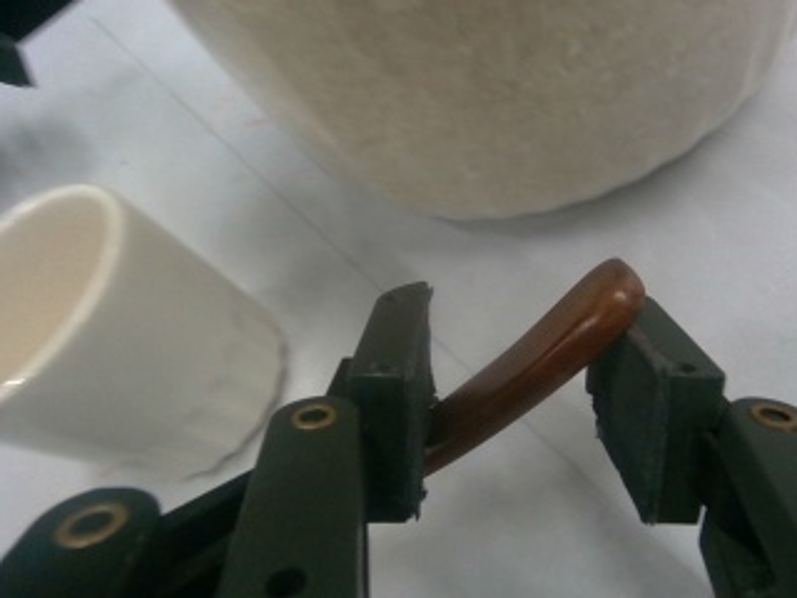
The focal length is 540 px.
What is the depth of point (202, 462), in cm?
15.6
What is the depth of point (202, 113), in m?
0.275
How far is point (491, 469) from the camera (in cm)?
13.7
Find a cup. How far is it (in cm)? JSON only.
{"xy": [108, 355], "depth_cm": 11.7}
